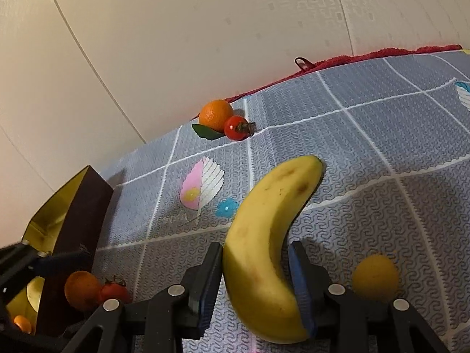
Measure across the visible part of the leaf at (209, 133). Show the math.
Real span ≈ 3.4 cm
Edge pixels: (193, 128), (221, 137)
Apparent span = √((221 − 193)² + (137 − 128)²) = 29 px
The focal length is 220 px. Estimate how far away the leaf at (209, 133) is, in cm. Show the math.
Distance from the camera = focal length × real span ÷ apparent span = 220 × 3.4 ÷ 29 = 25.8 cm
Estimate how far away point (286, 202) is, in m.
0.14
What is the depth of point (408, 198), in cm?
12.1
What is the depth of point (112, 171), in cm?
32.9
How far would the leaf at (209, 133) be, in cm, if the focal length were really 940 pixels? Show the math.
Distance from the camera = focal length × real span ÷ apparent span = 940 × 3.4 ÷ 29 = 110.2 cm
